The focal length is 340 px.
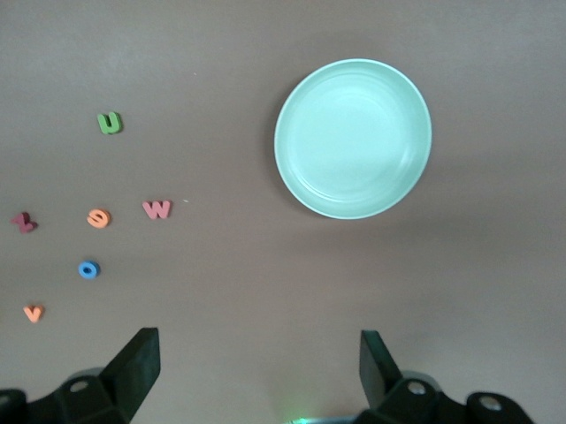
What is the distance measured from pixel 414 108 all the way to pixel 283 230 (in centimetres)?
23.5

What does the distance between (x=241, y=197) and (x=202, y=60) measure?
17.8 cm

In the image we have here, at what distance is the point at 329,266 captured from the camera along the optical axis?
51.0cm

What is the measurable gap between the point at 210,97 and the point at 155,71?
72mm

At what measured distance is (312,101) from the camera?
42.8 cm

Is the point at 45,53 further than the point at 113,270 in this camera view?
No

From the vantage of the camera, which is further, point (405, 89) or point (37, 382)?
point (37, 382)

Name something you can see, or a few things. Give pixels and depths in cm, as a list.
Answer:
- green plate [353,138]: 44.8 cm

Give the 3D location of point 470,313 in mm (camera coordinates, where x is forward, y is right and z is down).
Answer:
(550, 299, 162)

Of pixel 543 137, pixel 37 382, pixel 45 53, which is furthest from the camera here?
pixel 37 382

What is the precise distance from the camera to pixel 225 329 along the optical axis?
21.08 inches

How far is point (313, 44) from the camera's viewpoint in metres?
0.416

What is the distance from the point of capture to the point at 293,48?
0.416 meters

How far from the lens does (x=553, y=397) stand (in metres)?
0.615

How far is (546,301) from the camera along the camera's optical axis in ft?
1.803

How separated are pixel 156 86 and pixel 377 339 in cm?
40.3

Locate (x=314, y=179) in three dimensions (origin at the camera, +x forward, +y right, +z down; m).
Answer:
(0.461, 0.039, -0.045)

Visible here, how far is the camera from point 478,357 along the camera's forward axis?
57.8cm
